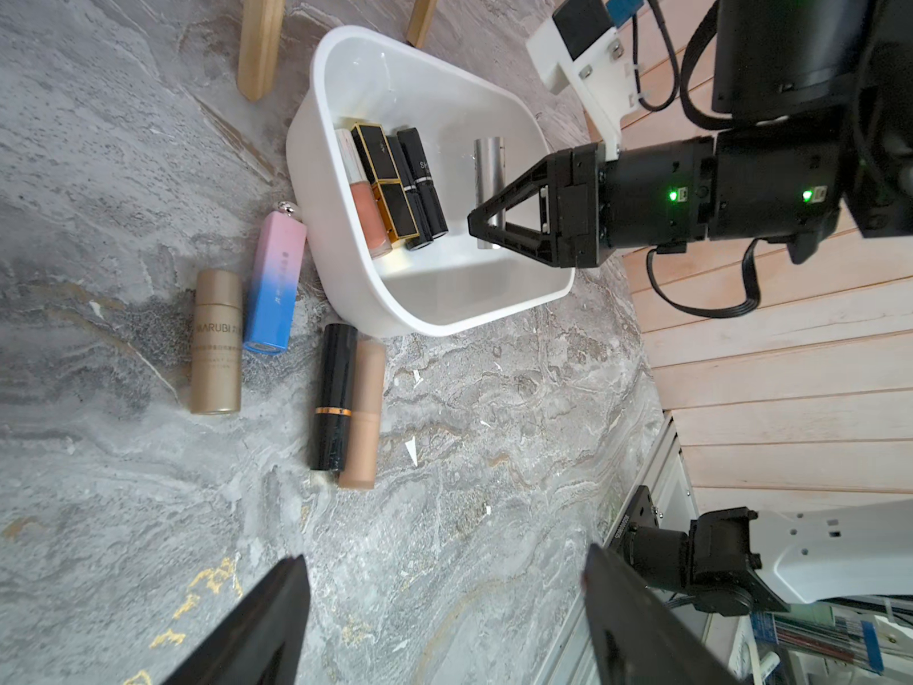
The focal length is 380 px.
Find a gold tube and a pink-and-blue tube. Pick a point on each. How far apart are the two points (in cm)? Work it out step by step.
Gold tube: pixel (216, 340), depth ≈ 17.4 cm
Pink-and-blue tube: pixel (273, 289), depth ≈ 19.6 cm
Gap across the image ≈ 3.0 cm
Depth gap = 19.6 - 17.4 = 2.2 cm
Distance = √(gap across the image² + depth gap²) = √(3.0² + 2.2²) = 3.7 cm
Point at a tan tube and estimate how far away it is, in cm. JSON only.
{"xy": [363, 414], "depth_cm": 22.3}
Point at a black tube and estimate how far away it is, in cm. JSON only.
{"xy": [334, 397], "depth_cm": 21.3}
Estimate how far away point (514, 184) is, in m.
0.25
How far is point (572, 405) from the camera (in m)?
0.44
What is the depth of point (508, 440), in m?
0.34
